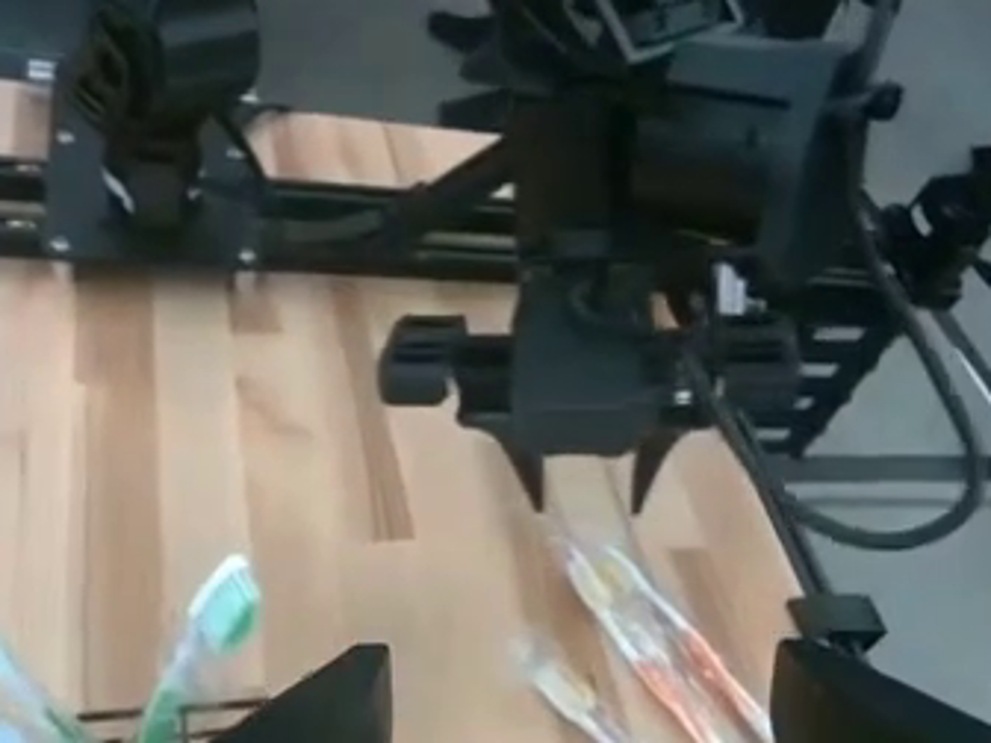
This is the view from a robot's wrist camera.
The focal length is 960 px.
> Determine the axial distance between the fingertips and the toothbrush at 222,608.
It's 141 millimetres.
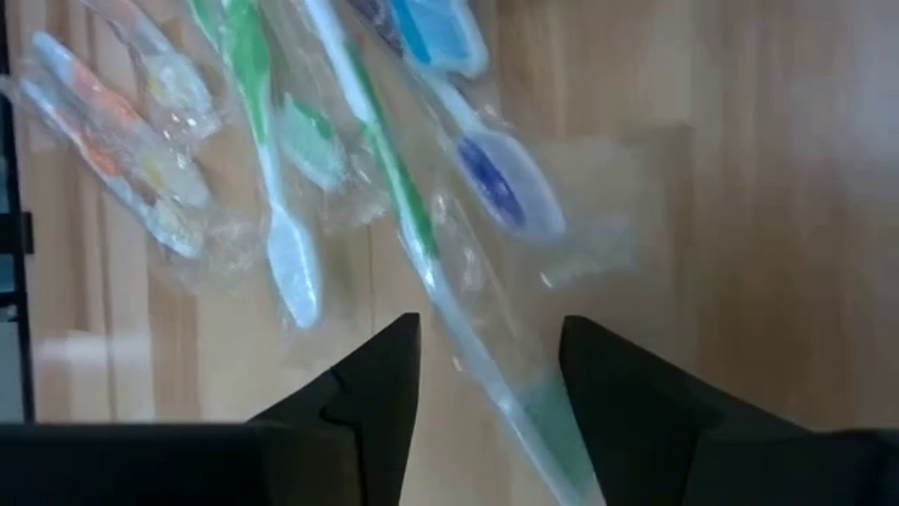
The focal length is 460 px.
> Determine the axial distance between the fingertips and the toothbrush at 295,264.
It's 34 millimetres.
